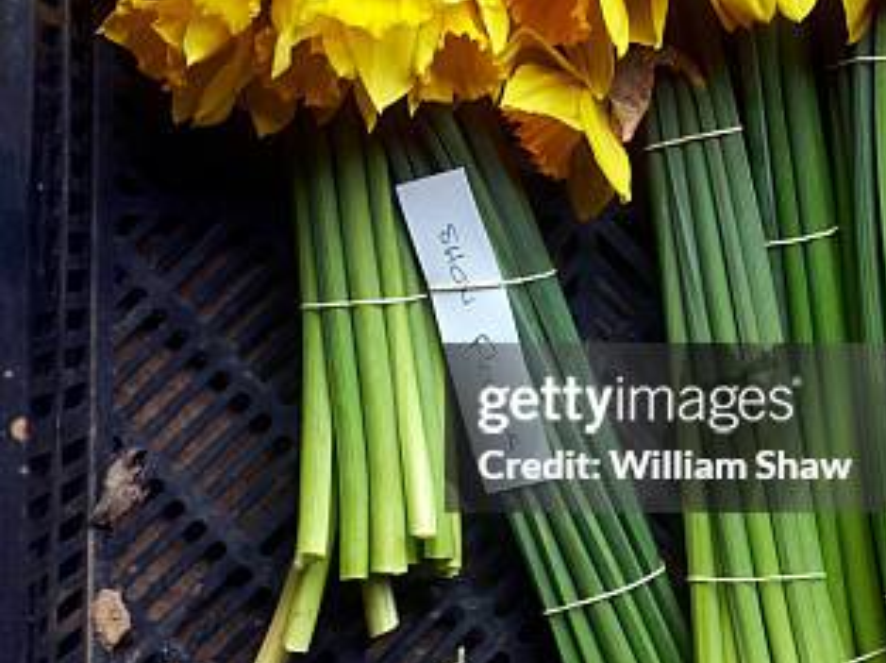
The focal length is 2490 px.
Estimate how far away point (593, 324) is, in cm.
79.4
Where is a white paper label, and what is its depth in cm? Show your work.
Position in the image: (471, 315)
Endpoints: (431, 177), (519, 485)
Apparent size = sqrt((519 - 431)^2 + (485 - 177)^2) = 320 px
Physical size ≈ 9.7 cm
Depth = focal length * physical size / apparent size = 2490 * 9.7 / 320 = 75.5 cm
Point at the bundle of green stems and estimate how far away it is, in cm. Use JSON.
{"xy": [610, 619], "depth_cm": 75.3}
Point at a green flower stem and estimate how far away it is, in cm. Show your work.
Position in the image: (341, 355)
Endpoints: (312, 128), (358, 576)
Apparent size = sqrt((358 - 312)^2 + (576 - 128)^2) = 450 px
Physical size ≈ 13.5 cm
Depth = focal length * physical size / apparent size = 2490 * 13.5 / 450 = 74.7 cm
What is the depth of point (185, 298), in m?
0.792
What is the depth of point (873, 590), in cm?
76.4
